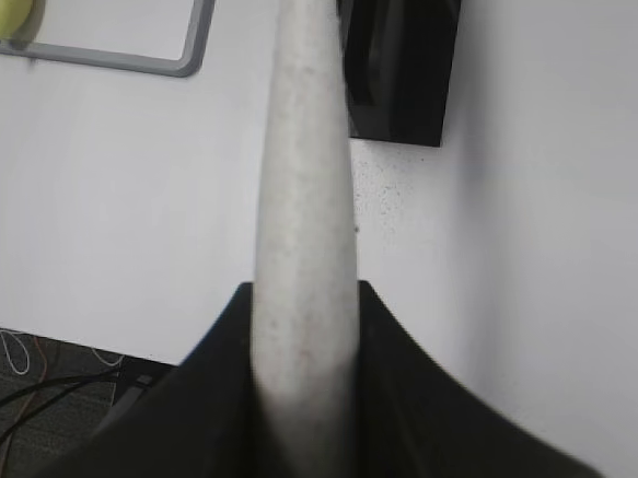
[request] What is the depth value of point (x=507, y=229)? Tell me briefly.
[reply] Around 31.4 centimeters.
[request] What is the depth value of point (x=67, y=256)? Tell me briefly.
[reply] Around 36.7 centimeters.
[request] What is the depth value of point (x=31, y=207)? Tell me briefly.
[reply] Around 37.4 centimeters.
